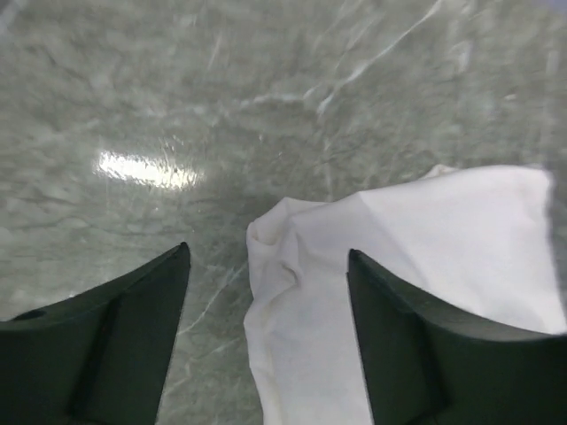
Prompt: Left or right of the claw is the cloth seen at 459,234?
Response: right

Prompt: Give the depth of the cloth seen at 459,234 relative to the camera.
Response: 0.315 meters

